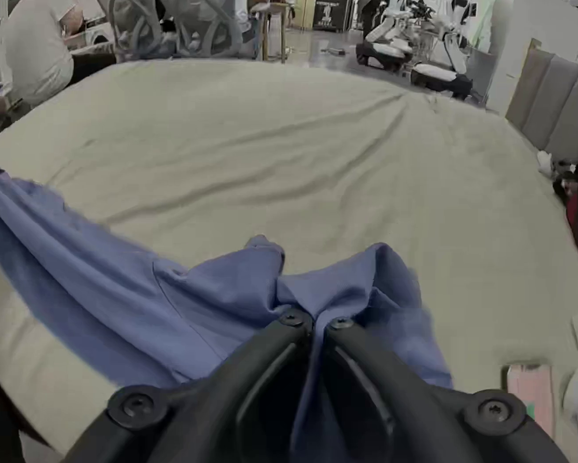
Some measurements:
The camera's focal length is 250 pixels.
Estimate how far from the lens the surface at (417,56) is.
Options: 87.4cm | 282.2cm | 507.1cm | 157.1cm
282.2cm
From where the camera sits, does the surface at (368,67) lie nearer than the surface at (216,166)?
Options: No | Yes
No
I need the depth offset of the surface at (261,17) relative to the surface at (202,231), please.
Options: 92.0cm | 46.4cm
92.0cm
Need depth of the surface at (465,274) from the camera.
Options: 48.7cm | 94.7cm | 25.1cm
25.1cm
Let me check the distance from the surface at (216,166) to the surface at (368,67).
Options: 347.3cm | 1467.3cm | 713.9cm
347.3cm
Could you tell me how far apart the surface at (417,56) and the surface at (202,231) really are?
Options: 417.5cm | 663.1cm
417.5cm
